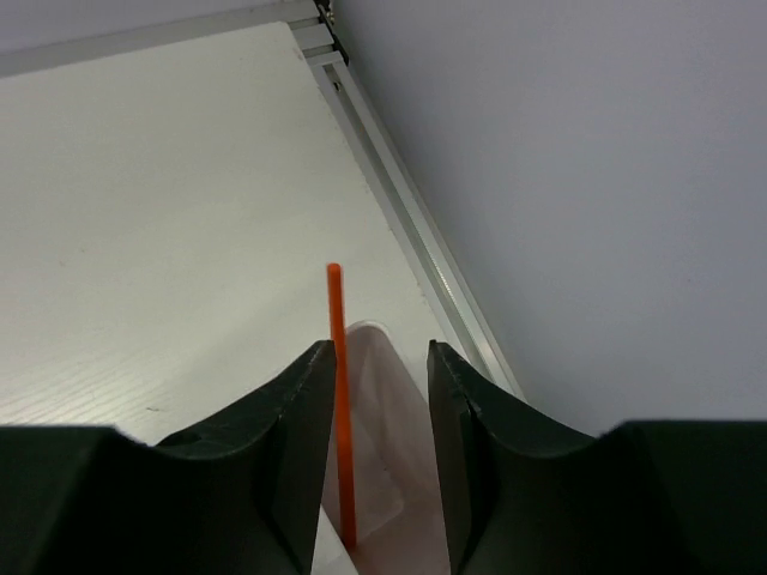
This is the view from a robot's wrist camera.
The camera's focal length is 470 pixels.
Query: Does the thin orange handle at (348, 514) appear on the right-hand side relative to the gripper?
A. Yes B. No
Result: B
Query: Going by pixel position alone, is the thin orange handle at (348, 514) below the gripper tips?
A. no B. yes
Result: B
